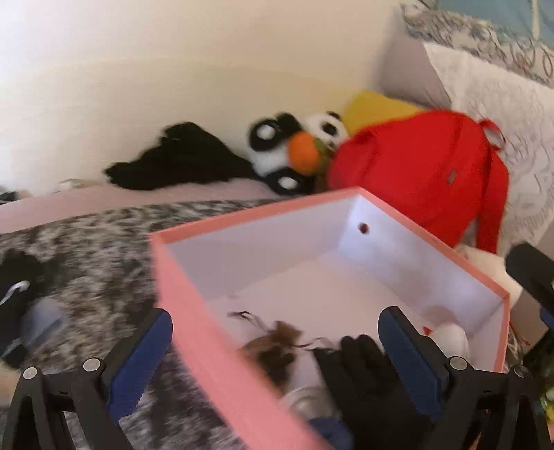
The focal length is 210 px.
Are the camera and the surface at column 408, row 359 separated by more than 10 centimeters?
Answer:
no
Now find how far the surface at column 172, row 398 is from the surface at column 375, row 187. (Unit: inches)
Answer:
20.1
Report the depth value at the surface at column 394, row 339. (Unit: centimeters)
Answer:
7.6
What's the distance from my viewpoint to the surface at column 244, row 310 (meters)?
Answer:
0.282
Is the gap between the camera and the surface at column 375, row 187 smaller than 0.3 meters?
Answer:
no
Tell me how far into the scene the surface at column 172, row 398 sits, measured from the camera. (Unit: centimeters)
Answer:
16.2
